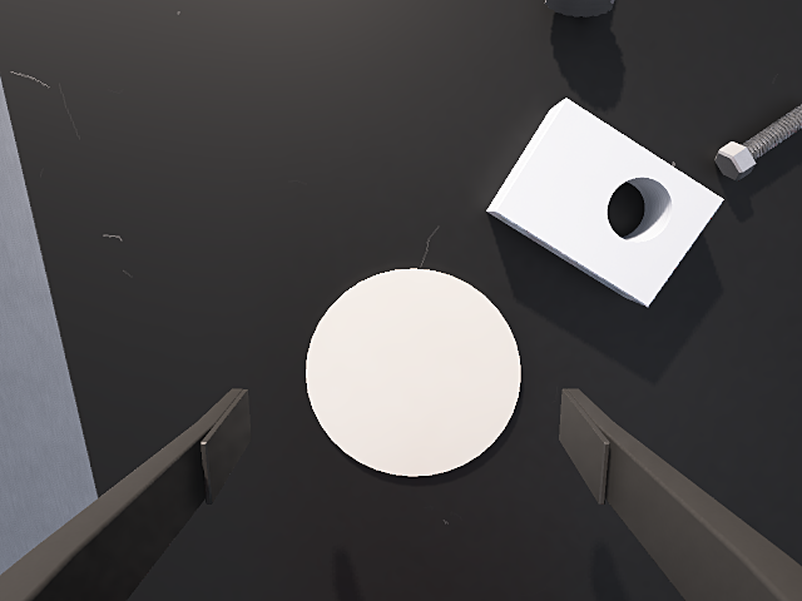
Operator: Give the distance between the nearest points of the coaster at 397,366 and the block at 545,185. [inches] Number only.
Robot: 1.1
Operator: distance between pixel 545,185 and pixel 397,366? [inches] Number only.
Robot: 3.7
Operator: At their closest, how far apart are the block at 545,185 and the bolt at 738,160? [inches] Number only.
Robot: 0.6
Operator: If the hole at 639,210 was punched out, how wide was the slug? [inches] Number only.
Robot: 0.9
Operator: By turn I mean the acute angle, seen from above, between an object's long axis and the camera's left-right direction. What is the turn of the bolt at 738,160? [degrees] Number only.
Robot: 36
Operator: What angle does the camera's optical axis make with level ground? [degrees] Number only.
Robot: 80
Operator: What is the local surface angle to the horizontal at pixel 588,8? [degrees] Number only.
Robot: 90
